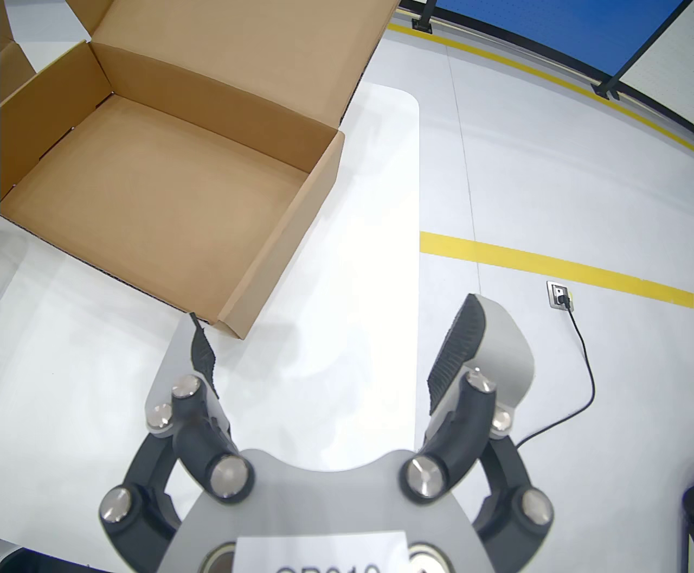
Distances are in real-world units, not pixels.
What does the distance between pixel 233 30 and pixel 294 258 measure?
232 mm

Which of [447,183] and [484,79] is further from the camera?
[484,79]

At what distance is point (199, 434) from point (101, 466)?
20.3 centimetres

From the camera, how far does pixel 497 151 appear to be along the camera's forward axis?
42.66 inches

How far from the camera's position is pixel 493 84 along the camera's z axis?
1264 mm

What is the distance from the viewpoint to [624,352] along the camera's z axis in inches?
32.41

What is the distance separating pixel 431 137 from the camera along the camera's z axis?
1.052 m

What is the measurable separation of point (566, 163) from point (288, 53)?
1.446 m

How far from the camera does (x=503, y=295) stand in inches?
32.84

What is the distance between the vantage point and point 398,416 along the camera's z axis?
0.222m

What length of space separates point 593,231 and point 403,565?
1.439m

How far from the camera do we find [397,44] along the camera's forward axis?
127.2 cm

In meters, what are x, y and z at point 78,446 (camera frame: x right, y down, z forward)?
(-0.197, 0.125, 0.177)

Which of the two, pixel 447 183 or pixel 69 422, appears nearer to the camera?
pixel 69 422

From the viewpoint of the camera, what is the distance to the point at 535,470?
65.8 centimetres

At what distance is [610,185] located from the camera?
114.7cm

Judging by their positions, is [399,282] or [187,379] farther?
[399,282]

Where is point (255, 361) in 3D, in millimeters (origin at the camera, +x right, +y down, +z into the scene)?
(-75, 71, 222)

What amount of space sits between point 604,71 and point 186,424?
2.364 m

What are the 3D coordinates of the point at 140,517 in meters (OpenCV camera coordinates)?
(-0.047, 0.055, 0.055)

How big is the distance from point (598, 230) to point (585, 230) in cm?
7.7

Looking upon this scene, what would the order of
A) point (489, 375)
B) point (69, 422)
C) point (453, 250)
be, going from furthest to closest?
point (453, 250)
point (69, 422)
point (489, 375)

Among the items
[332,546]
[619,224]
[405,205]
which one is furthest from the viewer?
[619,224]
